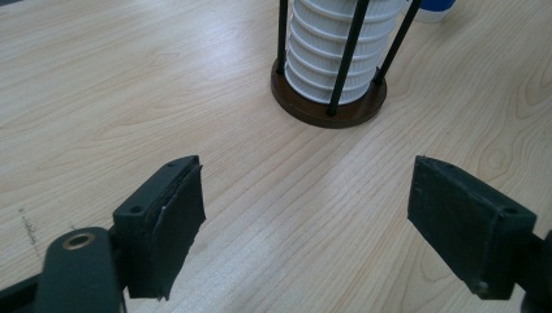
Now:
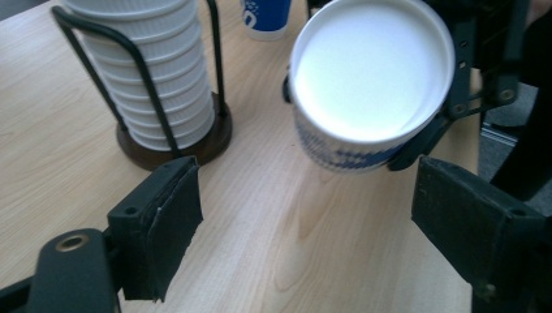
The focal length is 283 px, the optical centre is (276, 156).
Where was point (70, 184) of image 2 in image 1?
[223, 111]
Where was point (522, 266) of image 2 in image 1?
on the gripper
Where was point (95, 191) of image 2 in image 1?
[244, 123]
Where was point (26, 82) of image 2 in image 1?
[192, 13]
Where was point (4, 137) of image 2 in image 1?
[171, 56]
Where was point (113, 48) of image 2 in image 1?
out of view
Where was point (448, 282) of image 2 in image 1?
out of view
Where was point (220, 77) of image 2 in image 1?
[400, 38]
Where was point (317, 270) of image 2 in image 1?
hidden
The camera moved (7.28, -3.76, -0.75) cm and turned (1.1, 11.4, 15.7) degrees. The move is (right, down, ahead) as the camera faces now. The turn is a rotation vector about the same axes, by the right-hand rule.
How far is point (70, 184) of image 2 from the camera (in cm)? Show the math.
Same point in image 1: (223, 111)
Lens distortion: small
Corrected for the turn = (223, 111) rotated by (-1.1, -11.4, -15.7) degrees = (152, 139)
Disparity in x = 152 - 70 = 82 px
Pixels from centre = 152 - 276 = -124 px
Depth = (focal length * move right - pixels from centre * move ahead) / disparity = (283 * 7.28 - (-124) * (-0.75)) / 82 = (2060.24 - 93) / 82 = 1967.24 / 82 = 24.0 cm
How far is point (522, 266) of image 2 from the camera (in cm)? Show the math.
Same point in image 1: it moves with the camera, so can't triangulate
Depth by eye ~ 6.2 cm
